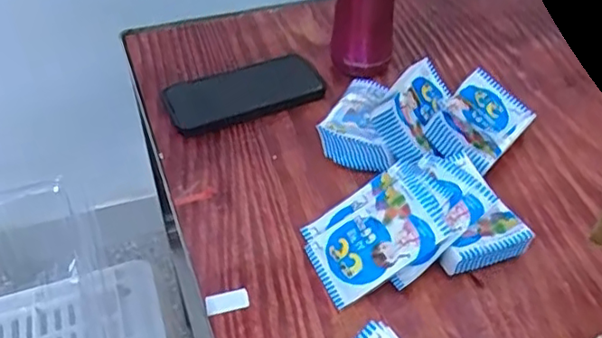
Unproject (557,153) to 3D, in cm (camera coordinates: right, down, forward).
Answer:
(25.0, -1.5, 58.9)

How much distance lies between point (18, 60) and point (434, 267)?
0.609 meters

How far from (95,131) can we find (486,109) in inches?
27.99

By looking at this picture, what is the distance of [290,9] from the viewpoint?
801 mm

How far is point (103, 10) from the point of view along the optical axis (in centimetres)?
69.3

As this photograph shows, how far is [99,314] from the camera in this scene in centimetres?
73.2

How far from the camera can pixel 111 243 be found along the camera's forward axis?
1.307m

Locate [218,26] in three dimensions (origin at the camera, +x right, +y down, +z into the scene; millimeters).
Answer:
(-106, -182, 772)

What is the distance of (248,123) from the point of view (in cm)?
62.6

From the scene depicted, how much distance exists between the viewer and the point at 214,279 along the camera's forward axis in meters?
0.486

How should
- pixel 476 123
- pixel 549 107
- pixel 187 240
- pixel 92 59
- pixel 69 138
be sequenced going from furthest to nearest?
pixel 69 138 → pixel 92 59 → pixel 549 107 → pixel 476 123 → pixel 187 240

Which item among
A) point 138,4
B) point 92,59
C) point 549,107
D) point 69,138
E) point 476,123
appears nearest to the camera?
point 476,123

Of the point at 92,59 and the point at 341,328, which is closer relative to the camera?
the point at 341,328

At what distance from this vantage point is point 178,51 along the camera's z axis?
0.715m

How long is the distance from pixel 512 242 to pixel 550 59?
0.312 meters

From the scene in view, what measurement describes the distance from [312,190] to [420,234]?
0.400ft

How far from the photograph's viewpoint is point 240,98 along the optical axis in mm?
641

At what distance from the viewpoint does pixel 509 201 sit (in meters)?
0.539

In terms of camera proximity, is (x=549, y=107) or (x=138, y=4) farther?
(x=138, y=4)

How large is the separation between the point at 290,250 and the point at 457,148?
18.4 cm

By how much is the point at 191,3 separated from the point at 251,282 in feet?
1.485

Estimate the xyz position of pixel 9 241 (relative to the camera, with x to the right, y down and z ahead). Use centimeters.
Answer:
(-57.8, 14.4, 119.8)

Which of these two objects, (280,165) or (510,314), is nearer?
(510,314)
